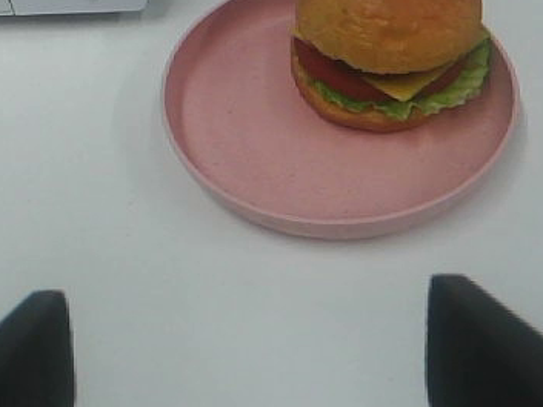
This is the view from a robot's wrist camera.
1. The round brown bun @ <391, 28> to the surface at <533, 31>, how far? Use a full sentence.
Going straight from the round brown bun @ <391, 28> to the surface at <533, 31> covers 6.4in.
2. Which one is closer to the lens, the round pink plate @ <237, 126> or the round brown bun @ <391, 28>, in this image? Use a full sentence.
Comparing the round pink plate @ <237, 126> with the round brown bun @ <391, 28>, the nearer to the camera is the round brown bun.
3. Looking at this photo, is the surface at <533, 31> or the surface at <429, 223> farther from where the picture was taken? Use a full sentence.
Of the surface at <533, 31> and the surface at <429, 223>, the one sitting further away is the surface at <533, 31>.
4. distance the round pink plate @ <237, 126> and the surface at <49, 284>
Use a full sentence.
Going straight from the round pink plate @ <237, 126> to the surface at <49, 284> covers 5.7in.
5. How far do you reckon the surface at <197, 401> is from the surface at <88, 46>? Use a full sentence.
The surface at <197, 401> and the surface at <88, 46> are 10.5in apart.
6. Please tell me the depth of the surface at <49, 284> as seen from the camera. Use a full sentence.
The camera sees the surface at <49, 284> at a depth of 16.2in.
